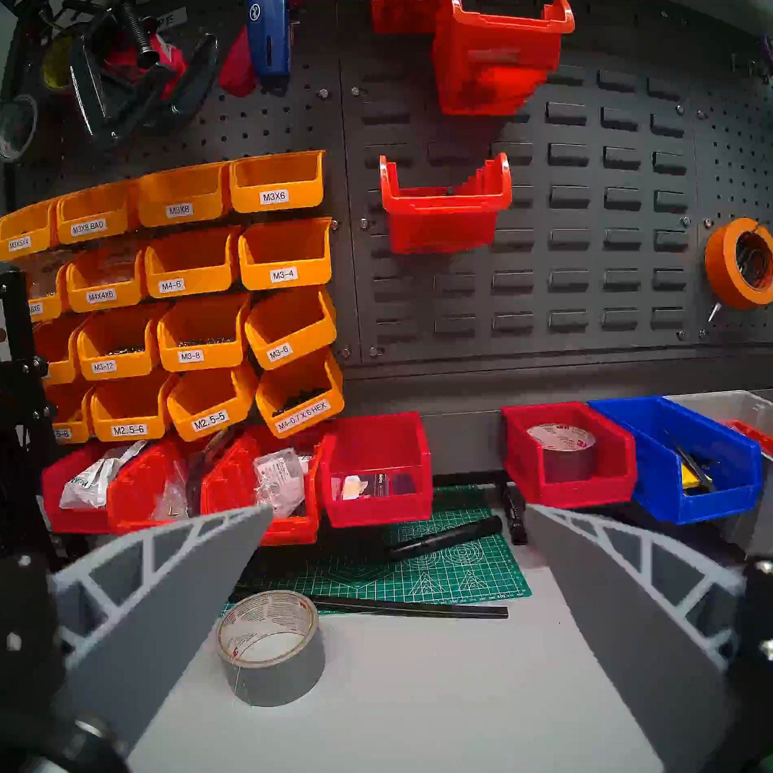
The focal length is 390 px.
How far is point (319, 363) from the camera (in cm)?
45.5
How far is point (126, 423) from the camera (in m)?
0.421
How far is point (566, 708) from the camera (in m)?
0.270
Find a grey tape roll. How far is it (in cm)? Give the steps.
Pixel: (286, 622)
Opposite edges: (261, 592), (281, 704)
Apparent size = sqrt((281 - 261)^2 + (704 - 592)^2) = 114 px
True size: about 9.7 cm
Distance from the camera = focal length * true size / apparent size = 390 * 9.7 / 114 = 33.2 cm
